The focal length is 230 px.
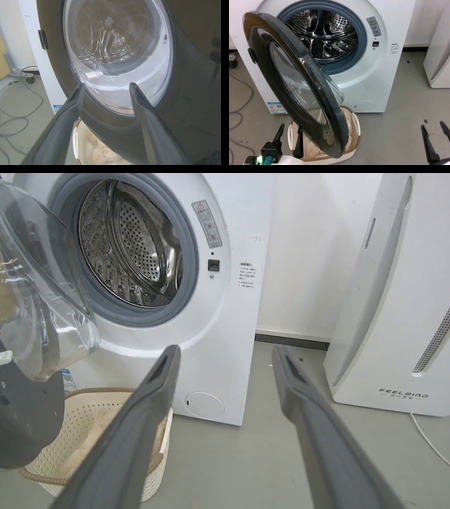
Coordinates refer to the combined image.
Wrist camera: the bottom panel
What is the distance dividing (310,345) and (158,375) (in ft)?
3.44

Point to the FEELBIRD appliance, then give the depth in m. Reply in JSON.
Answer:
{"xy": [415, 313], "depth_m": 0.558}

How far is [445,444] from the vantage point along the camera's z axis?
666 mm

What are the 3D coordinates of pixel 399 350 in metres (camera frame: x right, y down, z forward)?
(0.473, 0.027, 0.623)

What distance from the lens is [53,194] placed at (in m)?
0.43

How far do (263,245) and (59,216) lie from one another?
0.41 metres

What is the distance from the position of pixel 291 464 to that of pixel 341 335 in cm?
43.8

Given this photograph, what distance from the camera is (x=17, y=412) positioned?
0.22m

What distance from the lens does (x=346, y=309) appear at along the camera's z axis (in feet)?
2.46

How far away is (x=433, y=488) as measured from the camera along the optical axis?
56.1 cm

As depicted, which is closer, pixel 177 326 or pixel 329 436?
pixel 329 436

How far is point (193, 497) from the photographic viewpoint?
0.53m

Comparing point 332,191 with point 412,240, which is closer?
point 412,240

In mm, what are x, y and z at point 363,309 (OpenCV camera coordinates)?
(380, -87, 633)

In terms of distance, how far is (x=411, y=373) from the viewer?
2.152 ft

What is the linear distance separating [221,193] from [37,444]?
0.43 metres

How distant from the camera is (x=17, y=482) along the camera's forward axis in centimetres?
53.4

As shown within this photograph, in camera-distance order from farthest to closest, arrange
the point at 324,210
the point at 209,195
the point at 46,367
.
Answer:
1. the point at 324,210
2. the point at 209,195
3. the point at 46,367
